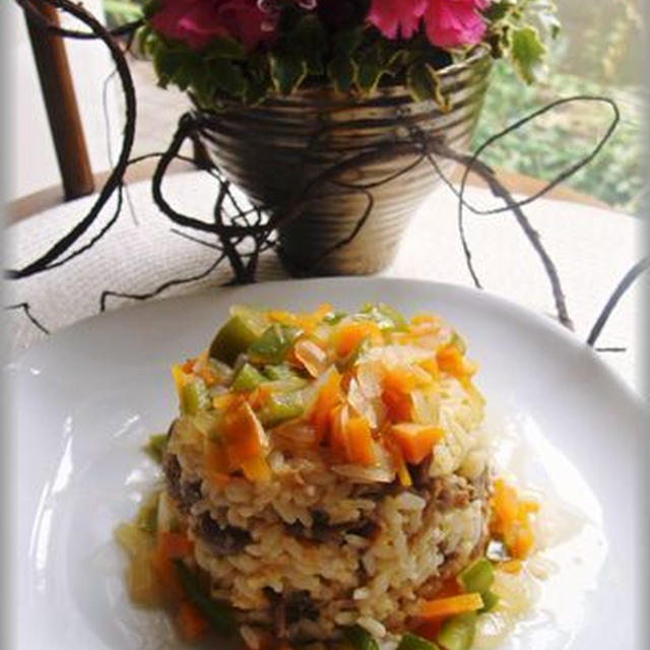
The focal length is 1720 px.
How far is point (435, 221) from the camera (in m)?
1.072
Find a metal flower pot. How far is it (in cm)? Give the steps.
Pixel: (331, 141)
Endpoints: (248, 194), (477, 117)
Size in pixels = √((477 − 248)² + (194 − 117)²) = 242 px
Physical size ≈ 13.0 cm
Distance = focal length × physical size ÷ size in pixels = 1720 × 13.0 ÷ 242 = 92.4 cm
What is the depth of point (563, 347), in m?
0.863
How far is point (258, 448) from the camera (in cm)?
72.5
